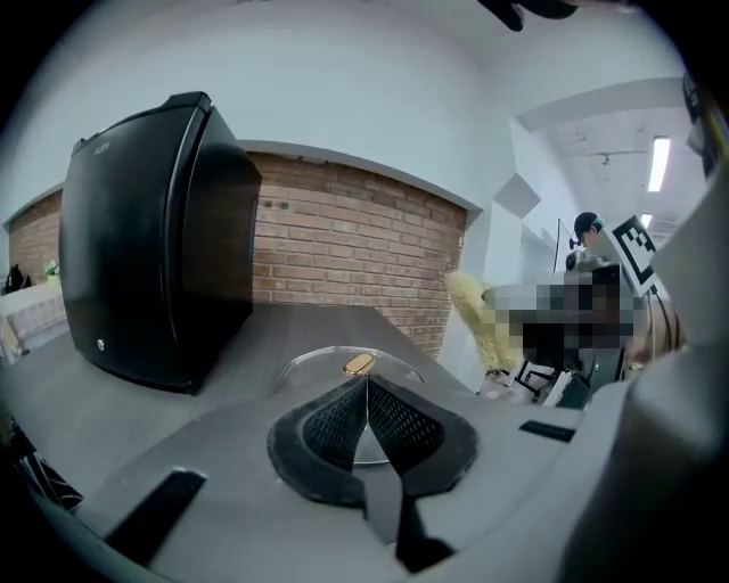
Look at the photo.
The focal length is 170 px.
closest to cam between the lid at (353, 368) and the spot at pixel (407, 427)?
the spot at pixel (407, 427)
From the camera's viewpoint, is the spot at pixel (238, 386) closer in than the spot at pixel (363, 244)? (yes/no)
yes
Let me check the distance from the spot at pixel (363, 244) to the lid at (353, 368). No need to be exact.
about 66 cm
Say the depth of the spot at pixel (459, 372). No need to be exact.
about 104 cm
